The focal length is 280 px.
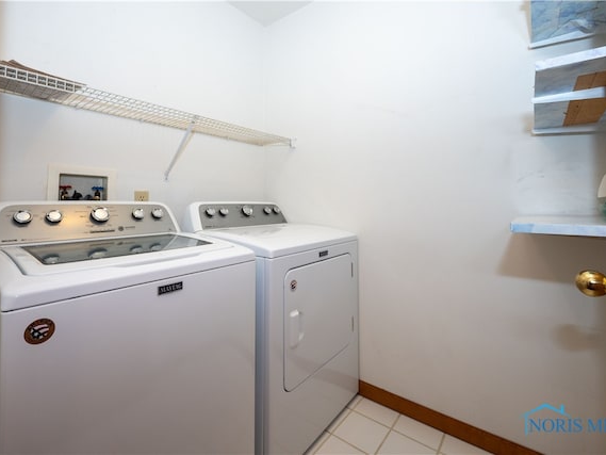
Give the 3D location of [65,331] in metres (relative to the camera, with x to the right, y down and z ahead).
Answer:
(-0.57, 0.25, 0.66)

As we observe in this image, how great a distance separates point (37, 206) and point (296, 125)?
5.19 feet

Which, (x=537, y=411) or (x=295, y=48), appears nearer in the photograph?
(x=537, y=411)

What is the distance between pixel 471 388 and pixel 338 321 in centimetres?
74

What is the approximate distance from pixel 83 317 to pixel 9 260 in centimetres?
36

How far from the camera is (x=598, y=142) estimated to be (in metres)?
1.18

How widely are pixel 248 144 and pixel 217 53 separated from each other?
638 millimetres

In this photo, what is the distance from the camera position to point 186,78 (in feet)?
5.87

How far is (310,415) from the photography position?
1385 millimetres

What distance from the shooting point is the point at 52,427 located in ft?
2.13

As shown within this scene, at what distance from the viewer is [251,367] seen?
1.11 meters

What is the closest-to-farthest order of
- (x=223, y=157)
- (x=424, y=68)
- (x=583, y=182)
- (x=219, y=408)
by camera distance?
(x=219, y=408) < (x=583, y=182) < (x=424, y=68) < (x=223, y=157)

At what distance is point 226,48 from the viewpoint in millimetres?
2035

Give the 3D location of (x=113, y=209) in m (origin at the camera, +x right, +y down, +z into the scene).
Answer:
(-0.89, -0.08, 1.30)

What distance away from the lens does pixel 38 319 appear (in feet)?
2.06

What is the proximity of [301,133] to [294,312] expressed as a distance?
4.42ft

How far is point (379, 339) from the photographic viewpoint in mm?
1745

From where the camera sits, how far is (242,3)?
2.06 metres

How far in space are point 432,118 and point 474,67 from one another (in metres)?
0.29

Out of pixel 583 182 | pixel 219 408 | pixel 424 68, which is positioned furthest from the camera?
pixel 424 68

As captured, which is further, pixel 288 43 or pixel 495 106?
pixel 288 43

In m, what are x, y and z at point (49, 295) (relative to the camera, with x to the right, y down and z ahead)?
(-0.59, 0.16, 0.64)

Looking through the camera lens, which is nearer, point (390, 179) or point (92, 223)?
point (92, 223)
